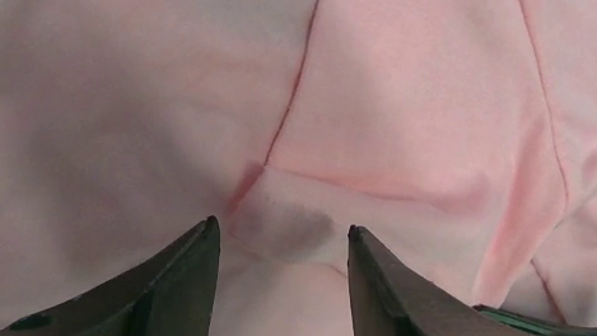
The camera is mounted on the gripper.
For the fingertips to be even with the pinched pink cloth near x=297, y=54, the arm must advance 4.7 cm.
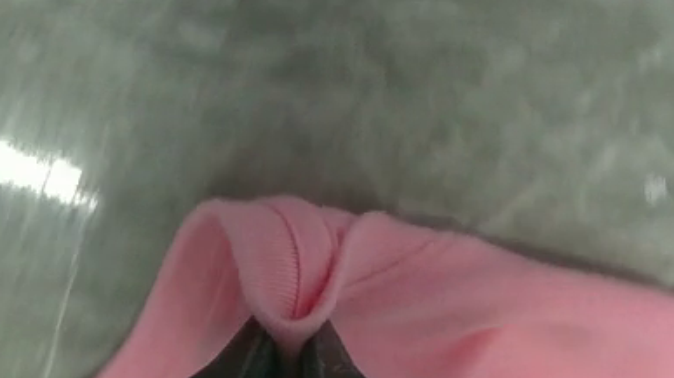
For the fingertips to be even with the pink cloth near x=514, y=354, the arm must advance 1.6 cm.
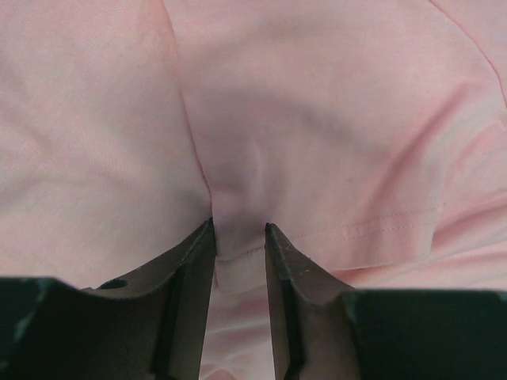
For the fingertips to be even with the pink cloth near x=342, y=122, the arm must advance 4.3 cm.
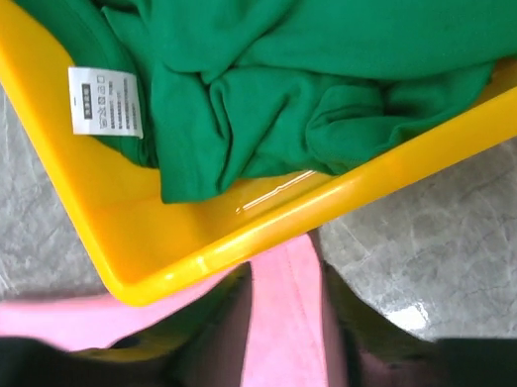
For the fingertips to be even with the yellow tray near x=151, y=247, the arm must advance 3.4 cm.
